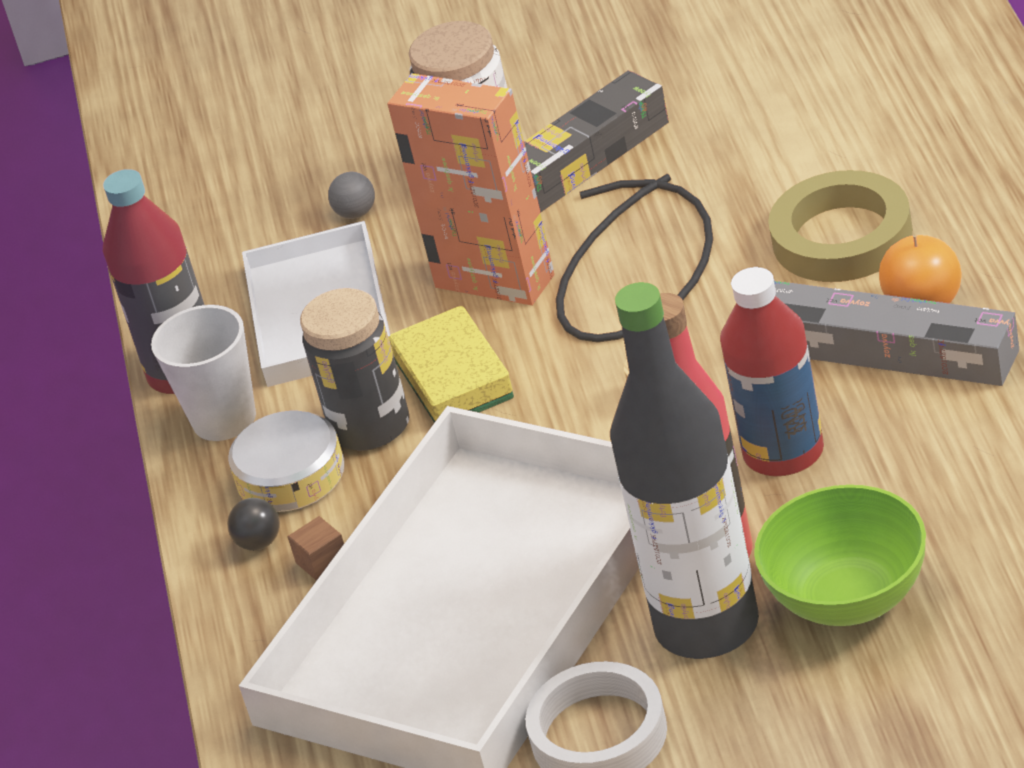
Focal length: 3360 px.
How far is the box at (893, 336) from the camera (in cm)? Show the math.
True span ~ 5.6 cm
Endpoints: (889, 369), (899, 297)
Apparent span = sqrt((899 - 889)**2 + (369 - 297)**2) = 73 px
Distance = focal length * true span / apparent span = 3360 * 5.6 / 73 = 257.8 cm
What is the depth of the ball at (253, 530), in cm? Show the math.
True span ~ 3.9 cm
Endpoints: (253, 498), (253, 550)
Apparent span = 550 - 498 = 52 px
Distance = focal length * true span / apparent span = 3360 * 3.9 / 52 = 252.0 cm
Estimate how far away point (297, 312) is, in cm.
274.3
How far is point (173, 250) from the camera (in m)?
2.621
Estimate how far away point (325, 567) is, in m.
2.494
